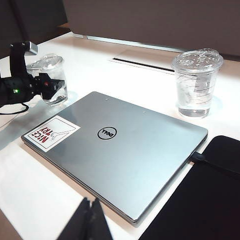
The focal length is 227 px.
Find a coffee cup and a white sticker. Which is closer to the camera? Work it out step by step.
Coffee cup: at (56, 71), depth ≈ 54.2 cm
White sticker: at (50, 134), depth ≈ 49.0 cm
Compare the depths: 49.0 < 54.2
Closer: white sticker
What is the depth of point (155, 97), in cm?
58.9
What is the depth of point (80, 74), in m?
0.781
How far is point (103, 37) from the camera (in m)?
1.033
